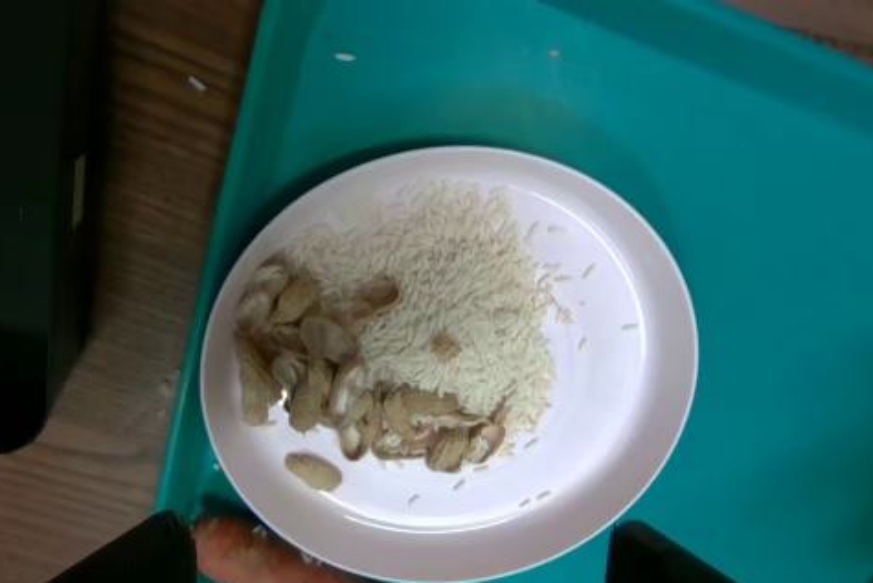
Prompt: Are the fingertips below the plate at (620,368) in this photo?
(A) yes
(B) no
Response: (A) yes

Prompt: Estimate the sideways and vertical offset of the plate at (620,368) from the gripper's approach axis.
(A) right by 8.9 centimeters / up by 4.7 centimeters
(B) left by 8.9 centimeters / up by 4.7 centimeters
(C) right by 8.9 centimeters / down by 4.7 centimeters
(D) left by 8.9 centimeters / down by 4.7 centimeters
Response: (C) right by 8.9 centimeters / down by 4.7 centimeters

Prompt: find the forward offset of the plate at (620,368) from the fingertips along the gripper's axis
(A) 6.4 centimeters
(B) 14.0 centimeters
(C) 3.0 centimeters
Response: (B) 14.0 centimeters

